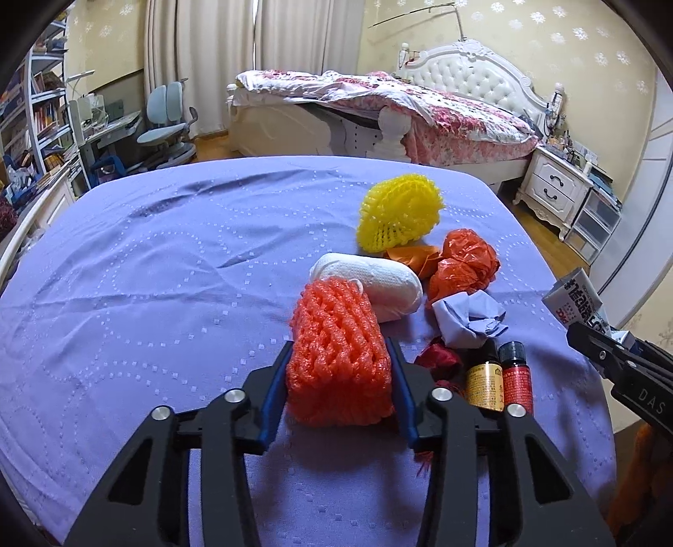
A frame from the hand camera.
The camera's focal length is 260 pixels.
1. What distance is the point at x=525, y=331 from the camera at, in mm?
161 mm
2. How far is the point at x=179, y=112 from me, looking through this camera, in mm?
1538 mm
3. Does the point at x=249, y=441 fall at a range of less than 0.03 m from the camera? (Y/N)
N
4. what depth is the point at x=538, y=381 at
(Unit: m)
0.13 m
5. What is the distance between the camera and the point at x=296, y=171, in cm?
30 cm
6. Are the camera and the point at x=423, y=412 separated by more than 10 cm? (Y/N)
N
